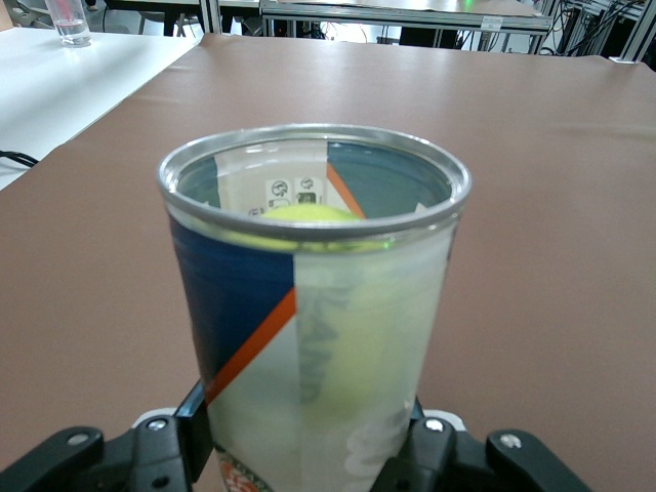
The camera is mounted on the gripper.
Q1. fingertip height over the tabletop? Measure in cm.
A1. The tool tip's height over the tabletop is 11.1 cm.

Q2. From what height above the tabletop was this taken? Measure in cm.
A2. The lens's height over the tabletop is 26.3 cm.

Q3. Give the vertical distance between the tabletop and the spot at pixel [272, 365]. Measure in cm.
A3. The spot at pixel [272, 365] is 18.3 cm above the tabletop.

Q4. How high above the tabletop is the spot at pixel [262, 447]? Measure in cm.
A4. Relative to the tabletop, the height of the spot at pixel [262, 447] is 15.1 cm.

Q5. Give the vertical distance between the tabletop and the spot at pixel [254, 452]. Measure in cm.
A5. Measured up from the tabletop, the spot at pixel [254, 452] is at 14.8 cm.

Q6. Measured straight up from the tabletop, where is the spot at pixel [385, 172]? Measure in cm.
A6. Measured up from the tabletop, the spot at pixel [385, 172] is at 20.1 cm.

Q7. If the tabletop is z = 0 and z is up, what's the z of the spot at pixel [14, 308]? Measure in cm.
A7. The spot at pixel [14, 308] is 0.0 cm above the tabletop.

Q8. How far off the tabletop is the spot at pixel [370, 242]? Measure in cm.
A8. The spot at pixel [370, 242] is 21.4 cm above the tabletop.

